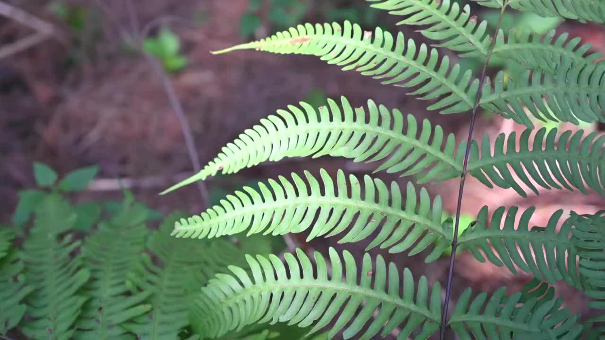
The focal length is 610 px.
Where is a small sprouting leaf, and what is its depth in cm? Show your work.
Position in the image: (78, 179)
Edge pixels: (58, 188), (98, 169)
Apparent span = √((98 − 58)² + (188 − 169)²) = 44 px
Actual span ≈ 2.4 cm
Depth = focal length × actual span / apparent span = 610 × 2.4 / 44 = 33.3 cm
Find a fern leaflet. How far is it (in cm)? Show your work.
Position in the image: (343, 142)
Edge pixels: (164, 191), (464, 142)
Apparent span = √((464 − 164)² + (191 − 142)²) = 304 px
Actual span ≈ 11.0 cm
Depth = focal length × actual span / apparent span = 610 × 11.0 / 304 = 22.1 cm
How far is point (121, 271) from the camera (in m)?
0.246
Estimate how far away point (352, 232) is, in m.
0.210
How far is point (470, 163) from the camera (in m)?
0.223
